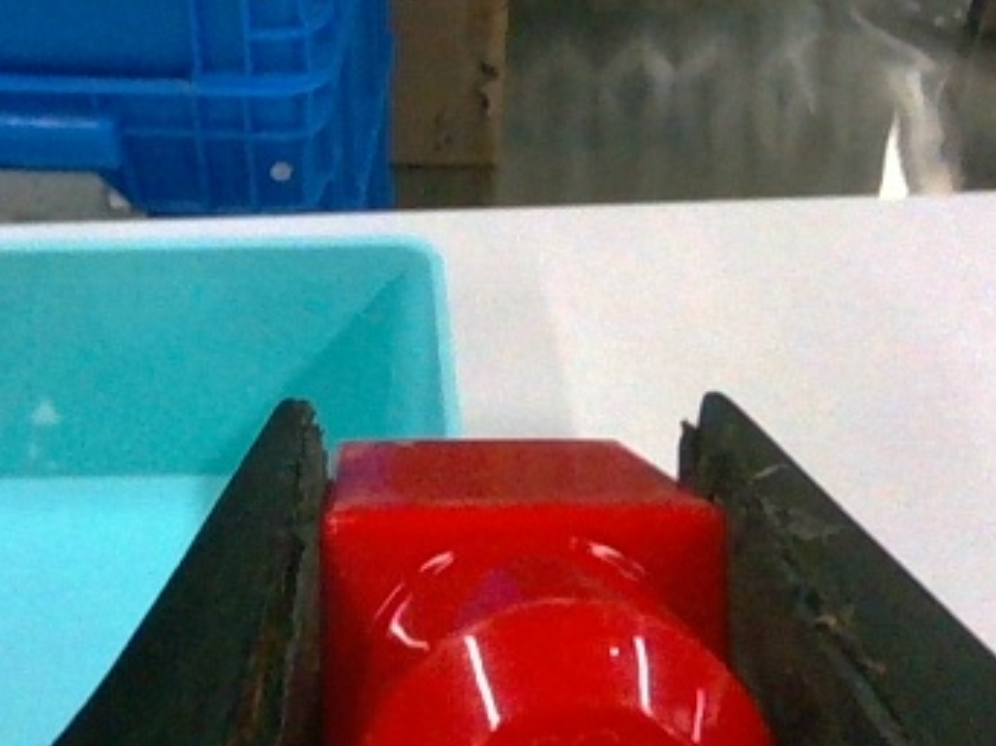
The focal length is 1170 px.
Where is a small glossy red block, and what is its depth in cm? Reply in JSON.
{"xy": [535, 709], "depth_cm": 6.7}
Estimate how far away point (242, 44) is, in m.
0.586
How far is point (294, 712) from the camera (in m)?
0.078
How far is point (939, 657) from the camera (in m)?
0.069
